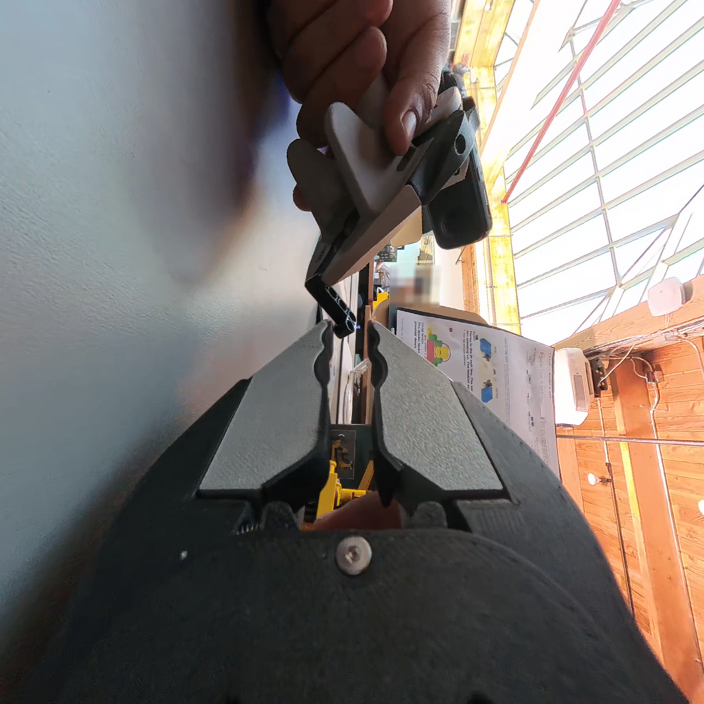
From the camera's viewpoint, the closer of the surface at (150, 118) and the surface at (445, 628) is the surface at (445, 628).
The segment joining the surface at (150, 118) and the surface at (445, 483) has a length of 12.0cm.
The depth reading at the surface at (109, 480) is 7.0cm.
